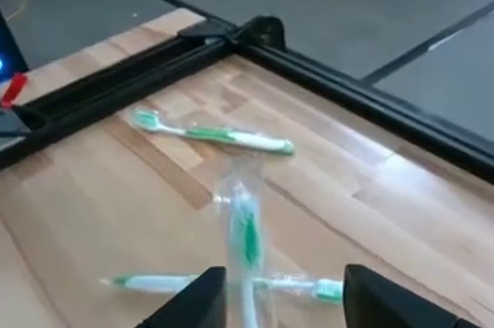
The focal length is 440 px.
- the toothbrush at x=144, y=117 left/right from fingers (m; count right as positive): -0.133
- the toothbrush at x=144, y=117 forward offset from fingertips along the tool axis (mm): 405
